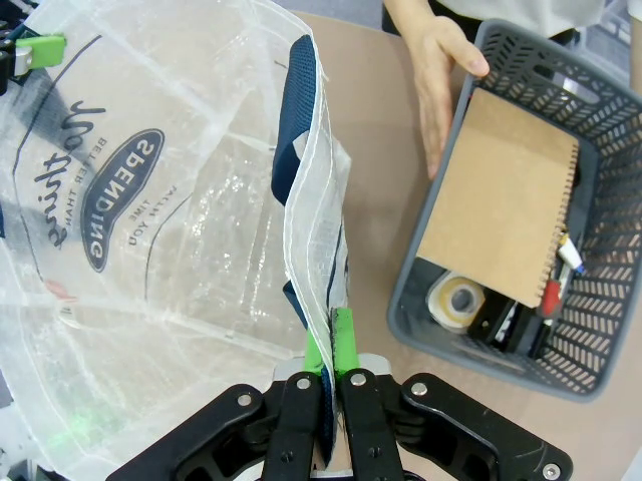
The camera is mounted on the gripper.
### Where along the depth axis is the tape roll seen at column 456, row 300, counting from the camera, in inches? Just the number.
14.9

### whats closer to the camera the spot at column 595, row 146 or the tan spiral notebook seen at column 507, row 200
tan spiral notebook seen at column 507, row 200

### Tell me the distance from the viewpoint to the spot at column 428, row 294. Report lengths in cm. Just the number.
38.4

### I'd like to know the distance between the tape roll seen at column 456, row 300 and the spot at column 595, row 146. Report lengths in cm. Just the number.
27.5

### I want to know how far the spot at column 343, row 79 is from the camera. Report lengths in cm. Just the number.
42.4

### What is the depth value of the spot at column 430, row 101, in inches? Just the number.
11.3

